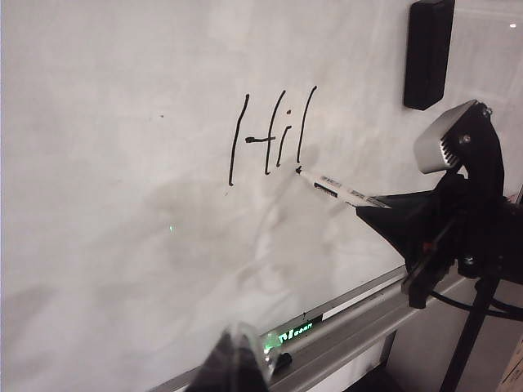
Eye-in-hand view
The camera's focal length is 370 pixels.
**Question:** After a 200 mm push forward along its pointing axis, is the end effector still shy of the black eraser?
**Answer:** yes

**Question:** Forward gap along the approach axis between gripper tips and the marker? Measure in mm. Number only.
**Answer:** 260

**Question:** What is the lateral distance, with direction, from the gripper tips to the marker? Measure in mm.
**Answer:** right: 77

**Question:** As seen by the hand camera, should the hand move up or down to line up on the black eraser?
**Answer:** up

